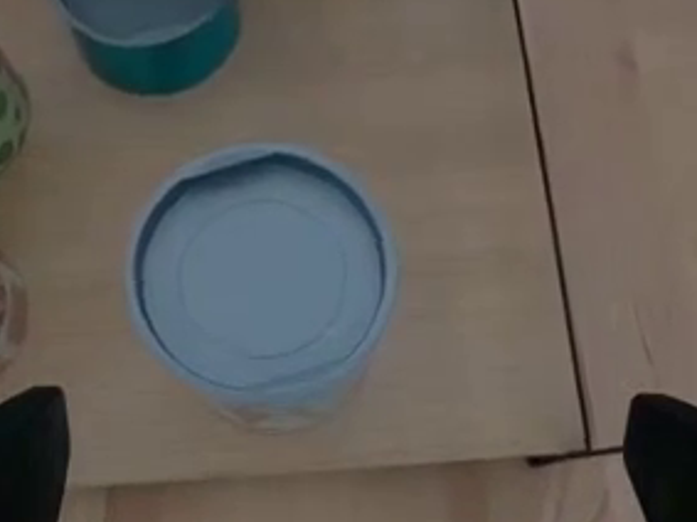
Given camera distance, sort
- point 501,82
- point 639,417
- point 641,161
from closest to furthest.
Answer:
point 639,417, point 501,82, point 641,161

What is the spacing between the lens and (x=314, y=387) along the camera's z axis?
0.599ft

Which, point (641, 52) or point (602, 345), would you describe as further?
point (641, 52)

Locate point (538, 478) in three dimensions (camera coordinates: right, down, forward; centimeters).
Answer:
(7.1, 8.2, 30.2)

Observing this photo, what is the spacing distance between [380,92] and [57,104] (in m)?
0.118

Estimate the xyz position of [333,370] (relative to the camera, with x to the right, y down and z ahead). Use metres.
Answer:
(-0.004, 0.025, 0.183)

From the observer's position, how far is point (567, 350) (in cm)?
27.0

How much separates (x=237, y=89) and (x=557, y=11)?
157 millimetres

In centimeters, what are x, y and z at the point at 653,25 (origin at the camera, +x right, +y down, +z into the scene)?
(13.3, -10.3, 36.4)

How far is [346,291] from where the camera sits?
0.637 feet

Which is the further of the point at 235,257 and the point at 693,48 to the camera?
the point at 693,48

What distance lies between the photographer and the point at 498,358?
26.8cm

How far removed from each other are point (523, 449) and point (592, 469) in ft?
0.196

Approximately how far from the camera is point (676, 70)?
1.175ft

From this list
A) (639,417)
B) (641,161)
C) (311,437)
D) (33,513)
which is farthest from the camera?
(641,161)

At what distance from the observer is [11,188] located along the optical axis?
0.914ft

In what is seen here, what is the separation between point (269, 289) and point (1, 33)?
0.586 ft

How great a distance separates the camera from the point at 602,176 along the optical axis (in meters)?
0.341

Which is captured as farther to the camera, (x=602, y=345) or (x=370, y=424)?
(x=602, y=345)

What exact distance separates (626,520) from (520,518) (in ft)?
0.130

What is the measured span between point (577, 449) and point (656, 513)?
0.540 ft

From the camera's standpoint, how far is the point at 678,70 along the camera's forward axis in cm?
35.8

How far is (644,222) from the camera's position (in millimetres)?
336
